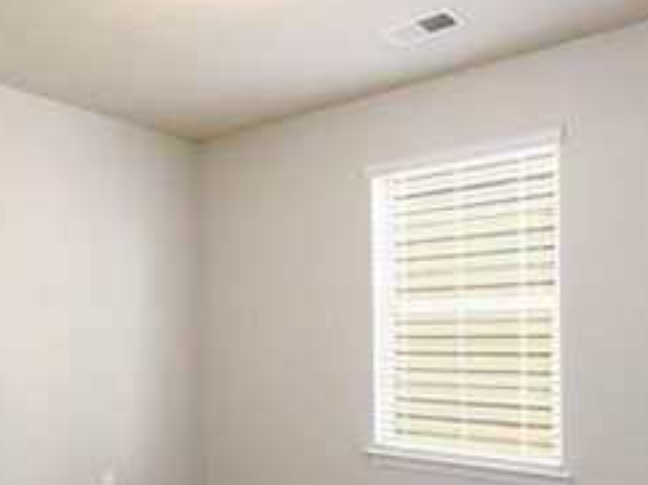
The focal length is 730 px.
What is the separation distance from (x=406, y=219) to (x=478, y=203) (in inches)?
15.6

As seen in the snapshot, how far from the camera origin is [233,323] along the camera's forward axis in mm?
4572

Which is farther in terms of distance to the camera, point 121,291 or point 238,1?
point 121,291

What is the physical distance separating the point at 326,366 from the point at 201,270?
1.14 m

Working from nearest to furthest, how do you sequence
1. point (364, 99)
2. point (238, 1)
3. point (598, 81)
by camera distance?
1. point (238, 1)
2. point (598, 81)
3. point (364, 99)

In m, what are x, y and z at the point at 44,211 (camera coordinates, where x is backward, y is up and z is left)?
(-3.77, 0.16, 1.50)

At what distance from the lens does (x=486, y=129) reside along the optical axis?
3.76 meters

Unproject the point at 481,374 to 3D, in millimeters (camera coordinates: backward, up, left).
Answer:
(-3724, -665, -741)

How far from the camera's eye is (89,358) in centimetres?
394

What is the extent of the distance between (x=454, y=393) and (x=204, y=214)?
199 centimetres

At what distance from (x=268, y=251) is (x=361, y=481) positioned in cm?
145

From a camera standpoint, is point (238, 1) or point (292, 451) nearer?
point (238, 1)

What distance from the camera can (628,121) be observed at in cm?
342

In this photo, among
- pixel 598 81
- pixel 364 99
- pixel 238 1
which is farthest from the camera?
pixel 364 99

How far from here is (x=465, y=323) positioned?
380cm

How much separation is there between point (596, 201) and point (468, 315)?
0.77 meters

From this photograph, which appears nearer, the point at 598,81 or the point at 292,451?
the point at 598,81

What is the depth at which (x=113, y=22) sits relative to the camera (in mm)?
3040

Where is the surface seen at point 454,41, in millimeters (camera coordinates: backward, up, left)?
(-3490, 848, -527)

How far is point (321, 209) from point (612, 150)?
149cm

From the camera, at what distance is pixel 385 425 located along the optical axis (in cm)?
397

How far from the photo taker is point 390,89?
4.07m

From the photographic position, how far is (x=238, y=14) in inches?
120
